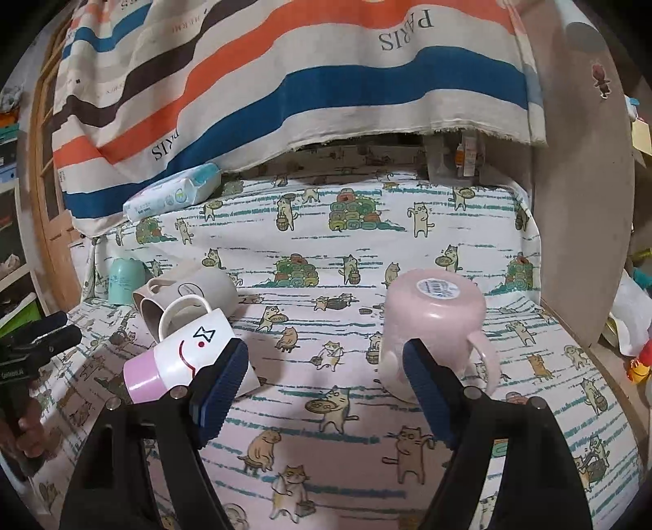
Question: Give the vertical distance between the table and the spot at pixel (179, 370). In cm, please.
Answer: About 5.8cm.

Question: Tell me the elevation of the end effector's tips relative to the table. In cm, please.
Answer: About 9.3cm.

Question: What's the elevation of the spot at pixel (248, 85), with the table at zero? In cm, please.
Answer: About 34.3cm.

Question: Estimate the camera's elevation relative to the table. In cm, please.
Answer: About 17.9cm.

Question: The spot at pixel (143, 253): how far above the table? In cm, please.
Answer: About 7.5cm.

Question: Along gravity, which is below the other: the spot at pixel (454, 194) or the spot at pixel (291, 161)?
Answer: The spot at pixel (454, 194).

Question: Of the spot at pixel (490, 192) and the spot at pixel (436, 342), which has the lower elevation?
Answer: The spot at pixel (436, 342).

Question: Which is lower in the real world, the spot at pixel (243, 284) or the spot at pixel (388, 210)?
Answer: The spot at pixel (243, 284).

